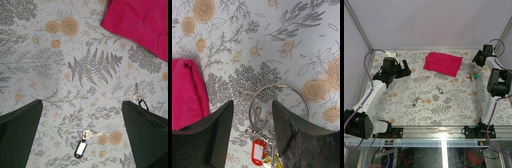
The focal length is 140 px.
The camera is separated from the spot at (218, 67) by 22.1 cm.
The spot at (203, 130) has a depth from the camera of 6.8 cm.
The spot at (337, 50) sits 16.5 cm from the camera.
